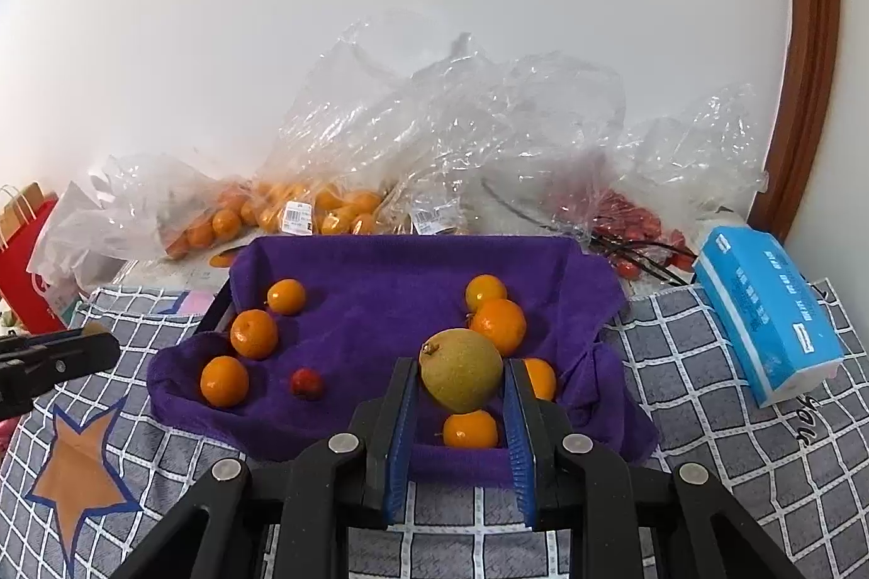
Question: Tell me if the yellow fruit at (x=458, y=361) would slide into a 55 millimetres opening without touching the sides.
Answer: yes

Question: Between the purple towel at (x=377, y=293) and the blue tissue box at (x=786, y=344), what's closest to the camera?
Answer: the blue tissue box

